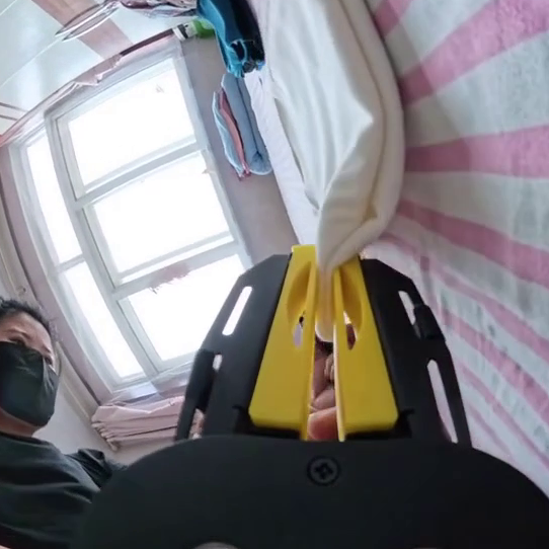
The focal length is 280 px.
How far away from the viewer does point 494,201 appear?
0.261ft

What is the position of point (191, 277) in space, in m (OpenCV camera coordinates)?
(-0.744, 0.027, 2.531)

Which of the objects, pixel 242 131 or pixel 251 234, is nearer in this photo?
pixel 242 131

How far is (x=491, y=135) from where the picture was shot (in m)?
0.068

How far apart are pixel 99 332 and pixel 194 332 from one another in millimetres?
1097

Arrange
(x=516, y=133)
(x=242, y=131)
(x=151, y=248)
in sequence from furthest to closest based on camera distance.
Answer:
(x=151, y=248) > (x=242, y=131) > (x=516, y=133)

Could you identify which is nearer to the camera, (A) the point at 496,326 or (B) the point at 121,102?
(A) the point at 496,326

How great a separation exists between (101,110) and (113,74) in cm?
33.9

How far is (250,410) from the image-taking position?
67mm

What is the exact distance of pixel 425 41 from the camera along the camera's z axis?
0.251 feet

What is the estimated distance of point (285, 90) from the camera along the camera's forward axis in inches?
11.21

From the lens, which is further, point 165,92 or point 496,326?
point 165,92

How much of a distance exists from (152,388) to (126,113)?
2536 mm

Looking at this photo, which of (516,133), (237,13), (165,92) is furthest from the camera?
(165,92)

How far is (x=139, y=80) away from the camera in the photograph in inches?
74.91

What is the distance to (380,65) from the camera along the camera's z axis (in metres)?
0.106

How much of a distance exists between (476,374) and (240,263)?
2391mm

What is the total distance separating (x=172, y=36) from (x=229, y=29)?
79.48 inches

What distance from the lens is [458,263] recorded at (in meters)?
0.125

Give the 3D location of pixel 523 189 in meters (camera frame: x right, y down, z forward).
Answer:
(0.076, -0.025, 0.062)

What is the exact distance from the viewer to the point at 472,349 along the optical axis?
0.137m

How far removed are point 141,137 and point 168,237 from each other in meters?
0.895

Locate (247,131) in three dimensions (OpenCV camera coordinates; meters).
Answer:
(-0.174, -0.798, 1.484)
